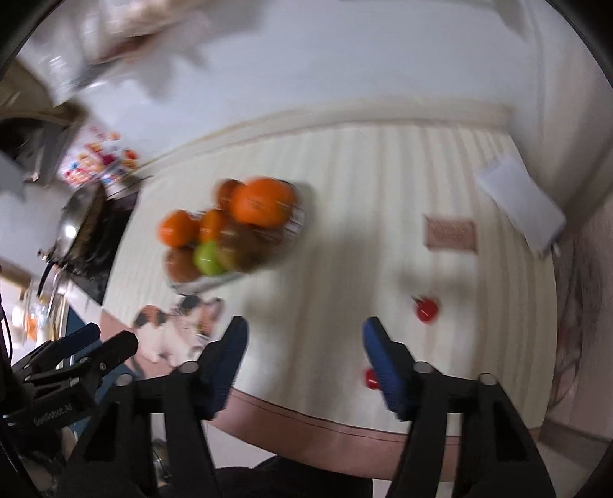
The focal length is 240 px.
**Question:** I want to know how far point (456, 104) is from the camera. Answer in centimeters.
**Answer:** 28.5 centimeters

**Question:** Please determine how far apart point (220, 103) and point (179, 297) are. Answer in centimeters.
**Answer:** 40.4 centimeters

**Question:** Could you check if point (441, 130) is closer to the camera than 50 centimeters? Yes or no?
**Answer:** Yes

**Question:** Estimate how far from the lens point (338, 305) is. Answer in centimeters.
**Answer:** 29.0 centimeters

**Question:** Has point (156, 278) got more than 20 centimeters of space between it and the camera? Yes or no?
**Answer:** Yes

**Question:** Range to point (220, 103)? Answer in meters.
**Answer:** 0.395 meters

